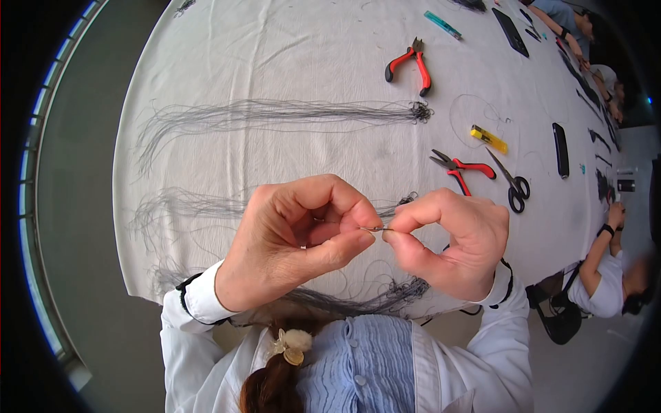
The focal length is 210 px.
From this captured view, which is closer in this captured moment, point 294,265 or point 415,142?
point 294,265

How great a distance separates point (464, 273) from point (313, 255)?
0.323ft

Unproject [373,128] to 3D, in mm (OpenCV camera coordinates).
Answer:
(38, -106, 263)

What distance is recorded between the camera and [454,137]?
274 millimetres

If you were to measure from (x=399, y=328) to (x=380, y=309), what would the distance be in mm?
56

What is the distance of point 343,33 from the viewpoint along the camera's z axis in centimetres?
24.8

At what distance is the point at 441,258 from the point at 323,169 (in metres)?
0.182

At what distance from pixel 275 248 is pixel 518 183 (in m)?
0.398

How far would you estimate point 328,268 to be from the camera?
11.5 cm

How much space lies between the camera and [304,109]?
0.252m

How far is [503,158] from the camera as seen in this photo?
11.22 inches

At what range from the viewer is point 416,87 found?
26.5cm

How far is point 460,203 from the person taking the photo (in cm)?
10.1

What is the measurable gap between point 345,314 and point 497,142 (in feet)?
1.209

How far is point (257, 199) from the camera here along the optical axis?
112 millimetres

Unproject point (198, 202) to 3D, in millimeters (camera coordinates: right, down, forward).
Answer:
(-207, -9, 248)

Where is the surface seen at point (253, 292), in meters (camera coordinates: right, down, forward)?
(-0.054, 0.050, 0.110)

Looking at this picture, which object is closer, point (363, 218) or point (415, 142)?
point (363, 218)

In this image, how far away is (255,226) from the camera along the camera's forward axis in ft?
0.360

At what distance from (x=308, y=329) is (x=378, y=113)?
29.0cm
